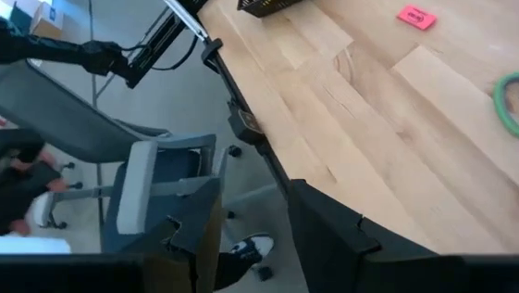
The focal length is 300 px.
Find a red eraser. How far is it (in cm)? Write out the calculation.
Location: (413, 16)
Opposite edges: (402, 9), (431, 24)
Size in pixels = sqrt((431 - 402)**2 + (24 - 9)**2) = 33 px
Physical size ~ 4.4 cm
Distance from the camera = focal length * physical size / size in pixels = 300 * 4.4 / 33 = 40.0 cm
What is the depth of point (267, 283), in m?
1.379
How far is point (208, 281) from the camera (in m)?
0.078
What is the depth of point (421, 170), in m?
0.336
